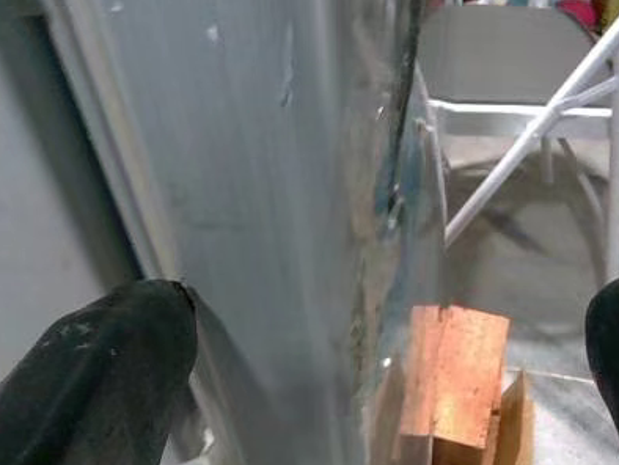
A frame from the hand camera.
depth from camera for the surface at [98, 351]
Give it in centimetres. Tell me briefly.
7.3 cm.
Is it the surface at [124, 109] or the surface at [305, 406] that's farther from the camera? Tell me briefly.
The surface at [305, 406] is further away.
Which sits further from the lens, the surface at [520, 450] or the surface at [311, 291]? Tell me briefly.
the surface at [520, 450]
